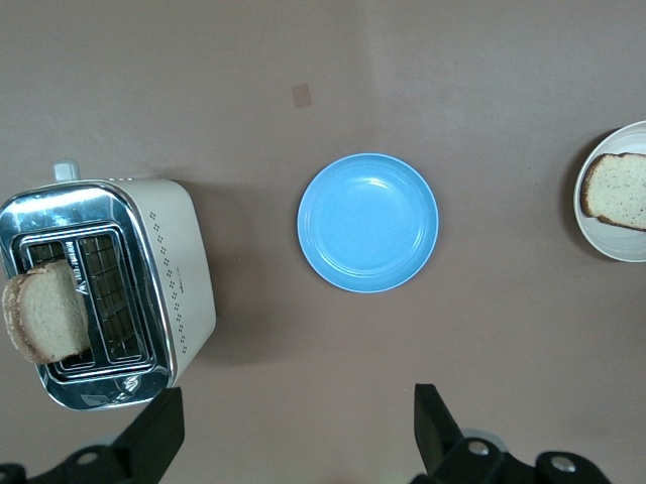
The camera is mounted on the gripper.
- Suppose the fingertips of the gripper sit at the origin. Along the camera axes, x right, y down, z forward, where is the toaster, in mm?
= (-192, -74, 230)
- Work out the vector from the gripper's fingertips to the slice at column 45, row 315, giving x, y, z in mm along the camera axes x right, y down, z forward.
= (-269, 6, 222)
